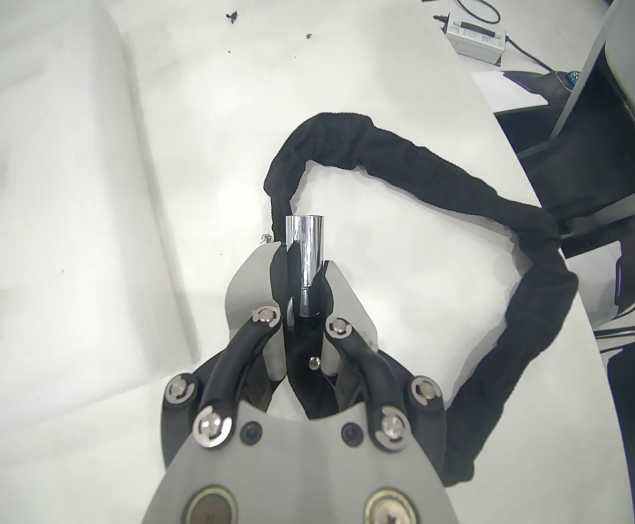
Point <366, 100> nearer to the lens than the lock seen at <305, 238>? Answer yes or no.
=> no
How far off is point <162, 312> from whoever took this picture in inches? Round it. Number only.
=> 5
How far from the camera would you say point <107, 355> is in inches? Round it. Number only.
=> 4
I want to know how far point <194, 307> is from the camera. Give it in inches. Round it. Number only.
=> 6
